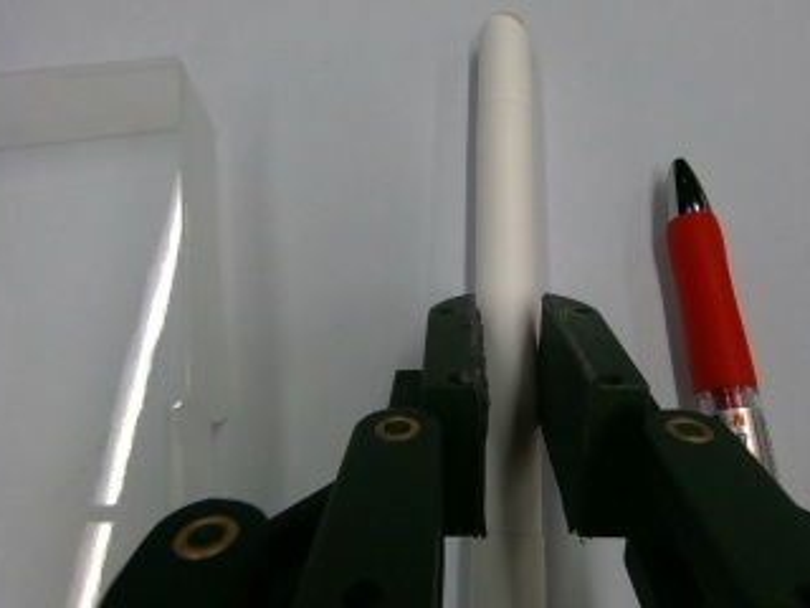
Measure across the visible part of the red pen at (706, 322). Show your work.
Real size ≈ 1.1 cm
Edge pixels: (685, 327), (739, 316)
Size in pixels = √((739 − 685)² + (327 − 316)²) = 55 px
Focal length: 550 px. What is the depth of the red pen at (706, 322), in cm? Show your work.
Depth = focal length × real size ÷ size in pixels = 550 × 1.1 ÷ 55 = 11.0 cm
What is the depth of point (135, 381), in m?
0.111
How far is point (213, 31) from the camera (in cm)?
14.3
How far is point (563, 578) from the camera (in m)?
0.095
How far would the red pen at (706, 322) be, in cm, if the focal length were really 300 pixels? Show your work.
Depth = focal length × real size ÷ size in pixels = 300 × 1.1 ÷ 55 = 6.0 cm
